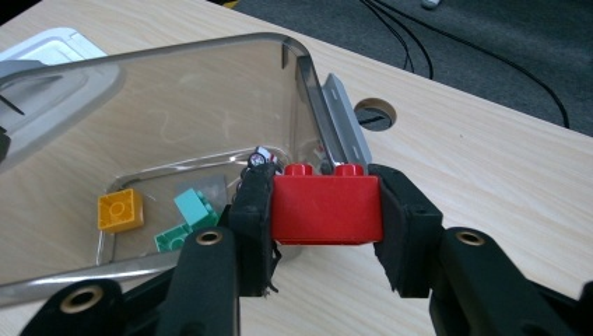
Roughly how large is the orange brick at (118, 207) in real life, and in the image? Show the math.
Physical size: about 3.8 cm
Edge pixels: (115, 191), (124, 231)
Size in the image = sqrt((124 - 115)^2 + (231 - 191)^2) = 41 px
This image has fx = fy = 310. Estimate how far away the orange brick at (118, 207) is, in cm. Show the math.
Depth = focal length * physical size / size in the image = 310 * 3.8 / 41 = 28.7 cm
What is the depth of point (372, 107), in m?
0.37
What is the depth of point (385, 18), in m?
1.42
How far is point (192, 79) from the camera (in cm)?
25.0
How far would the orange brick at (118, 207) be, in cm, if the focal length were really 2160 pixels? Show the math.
Depth = focal length * physical size / size in the image = 2160 * 3.8 / 41 = 200.2 cm
